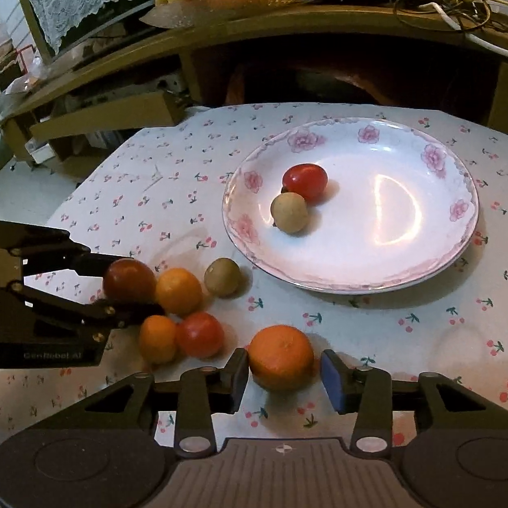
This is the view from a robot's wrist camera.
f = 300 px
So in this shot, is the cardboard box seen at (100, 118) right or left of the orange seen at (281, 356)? left
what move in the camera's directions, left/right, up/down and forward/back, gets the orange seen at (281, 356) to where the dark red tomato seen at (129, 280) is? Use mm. left by 107; up by 35; forward by 57
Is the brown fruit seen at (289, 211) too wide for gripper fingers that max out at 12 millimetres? Yes
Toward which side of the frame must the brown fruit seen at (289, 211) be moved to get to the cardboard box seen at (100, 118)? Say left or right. left
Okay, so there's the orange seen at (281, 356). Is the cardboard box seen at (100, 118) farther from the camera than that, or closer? farther
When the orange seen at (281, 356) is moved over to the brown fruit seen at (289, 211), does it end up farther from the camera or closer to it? farther
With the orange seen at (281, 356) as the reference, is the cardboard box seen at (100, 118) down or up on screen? up
